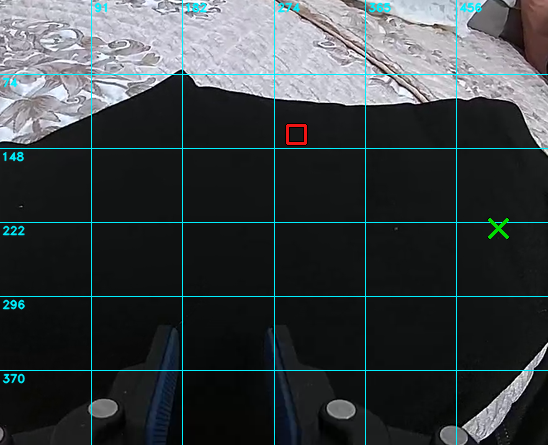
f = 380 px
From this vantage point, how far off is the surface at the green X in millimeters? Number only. 219
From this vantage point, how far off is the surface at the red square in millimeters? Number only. 215
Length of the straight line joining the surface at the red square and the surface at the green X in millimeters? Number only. 144
